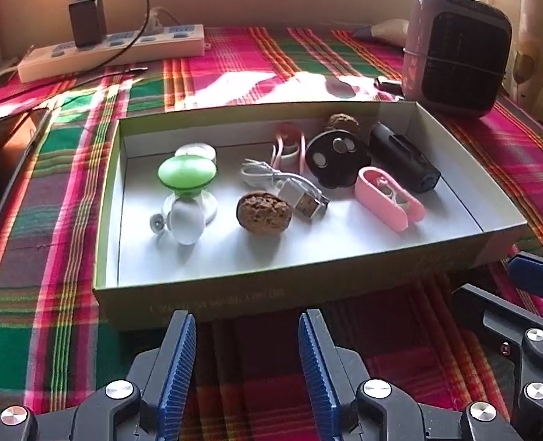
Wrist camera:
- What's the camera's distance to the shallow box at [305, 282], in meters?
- 0.157 meters.
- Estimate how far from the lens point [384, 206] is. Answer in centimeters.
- 21.5 centimeters.
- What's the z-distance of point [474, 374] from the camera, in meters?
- 0.154 meters.
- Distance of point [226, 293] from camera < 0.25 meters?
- Yes.
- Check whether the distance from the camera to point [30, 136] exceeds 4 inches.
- Yes.
